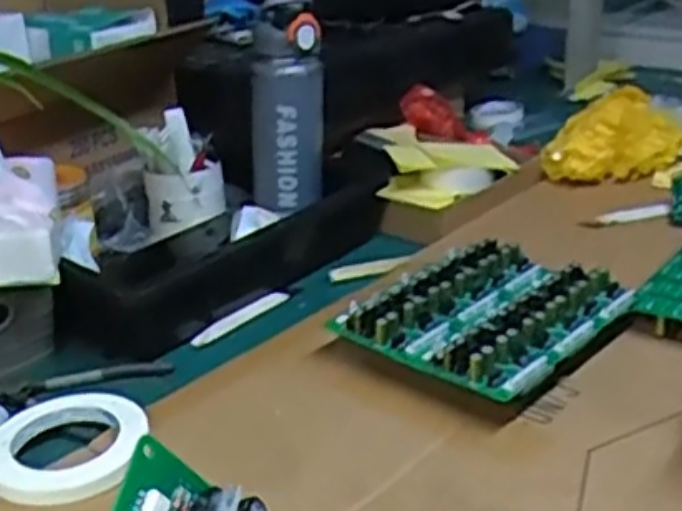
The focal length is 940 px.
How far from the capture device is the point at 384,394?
72.7cm

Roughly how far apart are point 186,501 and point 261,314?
606 millimetres

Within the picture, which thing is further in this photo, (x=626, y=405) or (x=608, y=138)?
(x=608, y=138)

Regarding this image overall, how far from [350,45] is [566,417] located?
674mm

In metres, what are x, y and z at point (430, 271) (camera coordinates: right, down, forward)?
(0.078, 0.014, 0.823)

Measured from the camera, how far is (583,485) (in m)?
0.62

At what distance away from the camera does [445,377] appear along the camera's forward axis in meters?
0.70

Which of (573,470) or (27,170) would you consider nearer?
(573,470)

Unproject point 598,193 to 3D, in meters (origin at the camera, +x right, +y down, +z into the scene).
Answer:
(0.304, -0.074, 1.121)

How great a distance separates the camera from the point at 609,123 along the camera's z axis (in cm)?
112.9

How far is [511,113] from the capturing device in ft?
4.71

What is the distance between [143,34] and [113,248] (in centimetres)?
25.6

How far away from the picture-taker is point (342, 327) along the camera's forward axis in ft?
2.47

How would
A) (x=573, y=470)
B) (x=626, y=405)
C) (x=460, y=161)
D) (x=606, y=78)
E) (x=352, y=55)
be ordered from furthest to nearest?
(x=606, y=78), (x=352, y=55), (x=460, y=161), (x=626, y=405), (x=573, y=470)

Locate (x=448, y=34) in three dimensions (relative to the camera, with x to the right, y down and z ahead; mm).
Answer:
(155, -318, 1356)

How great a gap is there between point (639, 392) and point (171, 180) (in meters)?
0.52

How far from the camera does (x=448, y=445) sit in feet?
2.18

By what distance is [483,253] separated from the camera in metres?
0.85

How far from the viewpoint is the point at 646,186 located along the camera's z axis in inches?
45.37

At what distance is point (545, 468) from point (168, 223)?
1.702 feet

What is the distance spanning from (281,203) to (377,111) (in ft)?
1.19

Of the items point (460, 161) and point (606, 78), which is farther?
point (606, 78)

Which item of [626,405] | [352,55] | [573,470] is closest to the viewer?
[573,470]
